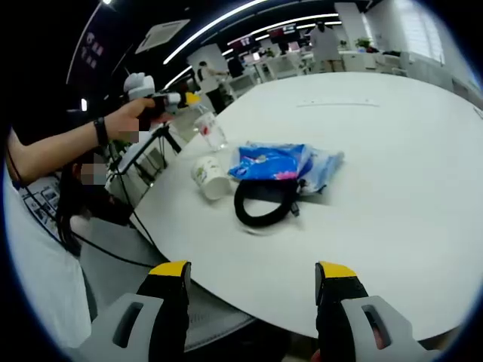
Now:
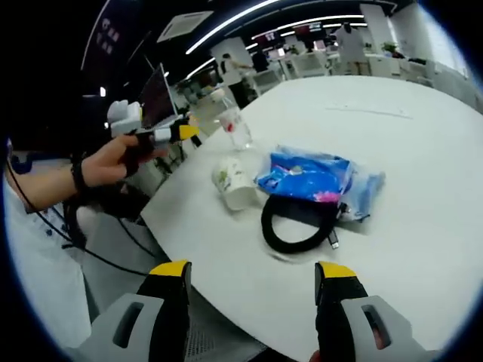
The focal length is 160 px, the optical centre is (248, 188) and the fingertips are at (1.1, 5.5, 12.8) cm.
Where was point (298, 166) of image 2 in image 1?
[263, 155]
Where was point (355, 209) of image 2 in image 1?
[315, 183]
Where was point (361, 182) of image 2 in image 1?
[321, 163]
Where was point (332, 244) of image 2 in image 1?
[294, 213]
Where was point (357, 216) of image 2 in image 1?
[316, 189]
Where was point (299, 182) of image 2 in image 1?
[264, 167]
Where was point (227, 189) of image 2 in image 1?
[204, 180]
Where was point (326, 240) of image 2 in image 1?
[289, 212]
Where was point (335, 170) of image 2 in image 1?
[294, 153]
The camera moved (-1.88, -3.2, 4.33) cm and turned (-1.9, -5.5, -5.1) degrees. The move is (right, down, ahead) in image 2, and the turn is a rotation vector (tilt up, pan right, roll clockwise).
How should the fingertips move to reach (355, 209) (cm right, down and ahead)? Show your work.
Match in image 1: (315, 183)
Lens distortion: too large to triangulate
Depth by eye ≈ 18.0 cm
Right of the camera ≈ 14.5 cm
Down from the camera ≈ 2.8 cm
From the fingertips = (right, down, depth) - fingertips = (14.5, 2.8, 18.0) - (1.1, 5.5, 12.8) = (13.4, -2.7, 5.2) cm
Is that point where the fingertips would close? no
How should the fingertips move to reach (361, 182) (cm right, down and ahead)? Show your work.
Match in image 1: (321, 163)
Lens distortion: too large to triangulate
Depth by eye ≈ 20.3 cm
Right of the camera ≈ 17.6 cm
Down from the camera ≈ -0.8 cm
From the fingertips = (right, down, depth) - fingertips = (17.6, -0.8, 20.3) - (1.1, 5.5, 12.8) = (16.5, -6.3, 7.5) cm
Is that point where the fingertips would close? no
